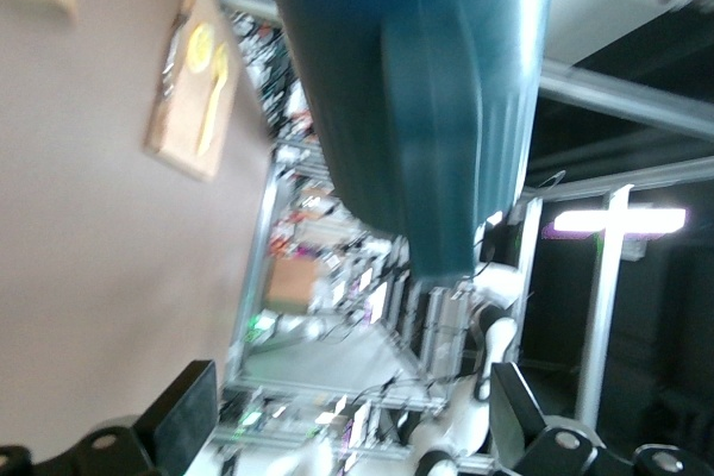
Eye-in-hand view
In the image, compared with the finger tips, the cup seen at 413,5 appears higher.
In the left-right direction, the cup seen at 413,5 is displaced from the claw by 0.018 meters to the right.
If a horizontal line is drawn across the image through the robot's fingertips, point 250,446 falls below it.
